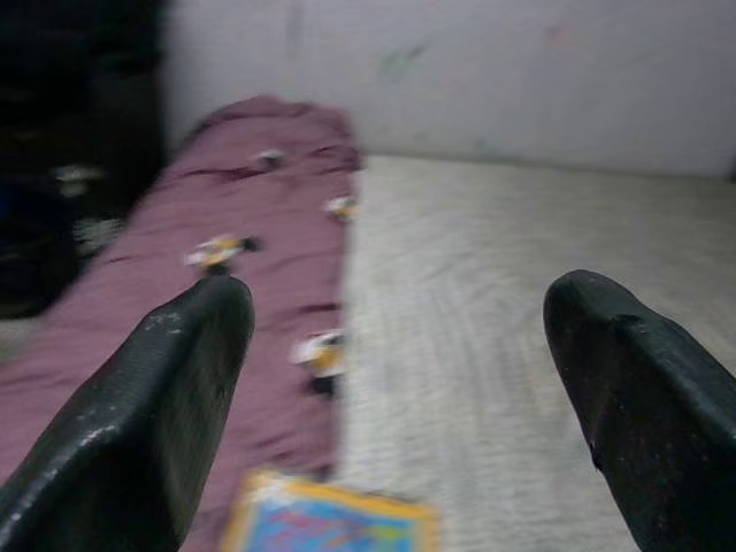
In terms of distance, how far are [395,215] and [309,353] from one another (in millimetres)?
512

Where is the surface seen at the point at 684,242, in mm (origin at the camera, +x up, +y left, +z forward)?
(81, -721, 1063)

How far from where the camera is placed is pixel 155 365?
0.211 ft

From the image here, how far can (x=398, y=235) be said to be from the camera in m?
0.97

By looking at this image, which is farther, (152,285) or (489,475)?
(152,285)

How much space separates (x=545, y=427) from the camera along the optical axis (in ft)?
1.91

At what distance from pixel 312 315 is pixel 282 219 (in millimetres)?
313

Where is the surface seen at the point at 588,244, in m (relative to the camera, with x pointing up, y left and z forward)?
(0.071, -0.471, 1.008)

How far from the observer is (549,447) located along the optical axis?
55.5 centimetres

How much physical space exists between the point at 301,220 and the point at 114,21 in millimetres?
538

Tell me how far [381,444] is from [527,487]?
166 millimetres

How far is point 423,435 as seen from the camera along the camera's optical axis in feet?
1.83

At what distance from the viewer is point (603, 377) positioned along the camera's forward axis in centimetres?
7.8

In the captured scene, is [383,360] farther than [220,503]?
Yes

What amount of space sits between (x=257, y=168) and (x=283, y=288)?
457mm

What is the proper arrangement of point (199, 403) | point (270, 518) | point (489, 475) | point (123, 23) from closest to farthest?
point (199, 403)
point (270, 518)
point (489, 475)
point (123, 23)

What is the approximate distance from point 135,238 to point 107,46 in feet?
1.38

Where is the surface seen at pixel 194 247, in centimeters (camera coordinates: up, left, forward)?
(5.3, 31.3, 83.5)

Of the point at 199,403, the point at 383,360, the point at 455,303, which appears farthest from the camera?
the point at 455,303

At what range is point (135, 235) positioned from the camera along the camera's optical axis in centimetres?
86.1

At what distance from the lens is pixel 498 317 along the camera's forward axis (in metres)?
0.77

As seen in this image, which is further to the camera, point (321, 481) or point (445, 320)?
point (445, 320)

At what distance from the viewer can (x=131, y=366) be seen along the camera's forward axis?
64 mm
